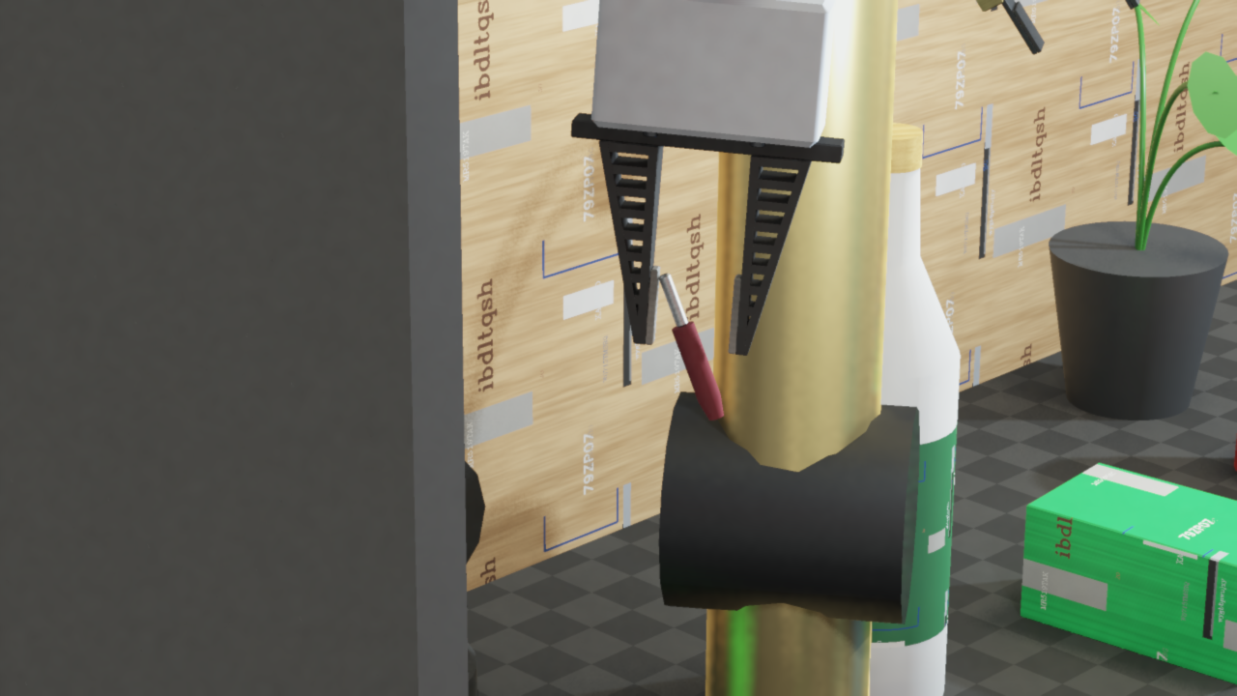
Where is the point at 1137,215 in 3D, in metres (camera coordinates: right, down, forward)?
(0.334, -0.086, 1.890)

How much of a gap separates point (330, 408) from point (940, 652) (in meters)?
0.70

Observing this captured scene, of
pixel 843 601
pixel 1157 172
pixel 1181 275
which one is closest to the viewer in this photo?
pixel 843 601

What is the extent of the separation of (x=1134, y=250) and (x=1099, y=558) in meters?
0.37

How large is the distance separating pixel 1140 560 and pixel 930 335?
203 mm

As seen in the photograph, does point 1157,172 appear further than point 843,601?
Yes

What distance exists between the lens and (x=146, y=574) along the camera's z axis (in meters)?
0.97

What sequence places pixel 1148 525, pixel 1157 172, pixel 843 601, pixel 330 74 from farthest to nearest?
1. pixel 1157 172
2. pixel 1148 525
3. pixel 843 601
4. pixel 330 74

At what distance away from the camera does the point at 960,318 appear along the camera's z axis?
8.074 feet

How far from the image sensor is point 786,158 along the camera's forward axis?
92.9 centimetres

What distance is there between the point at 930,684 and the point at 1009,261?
1.03m

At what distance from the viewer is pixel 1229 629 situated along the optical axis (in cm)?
153.4

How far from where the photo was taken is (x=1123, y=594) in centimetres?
157.0

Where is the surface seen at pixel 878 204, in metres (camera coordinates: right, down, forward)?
(0.113, -0.062, 1.273)

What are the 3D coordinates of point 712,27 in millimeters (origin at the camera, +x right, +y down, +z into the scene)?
(29, -99, 911)

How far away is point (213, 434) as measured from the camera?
91.9 centimetres

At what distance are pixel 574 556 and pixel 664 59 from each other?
80.4 cm

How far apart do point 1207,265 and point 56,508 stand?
104.1 cm

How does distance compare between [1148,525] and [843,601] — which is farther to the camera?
[1148,525]

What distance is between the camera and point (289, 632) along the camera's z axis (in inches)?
36.04

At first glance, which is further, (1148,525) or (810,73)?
(1148,525)

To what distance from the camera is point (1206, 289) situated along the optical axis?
186.3 cm

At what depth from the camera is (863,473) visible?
50.60 inches
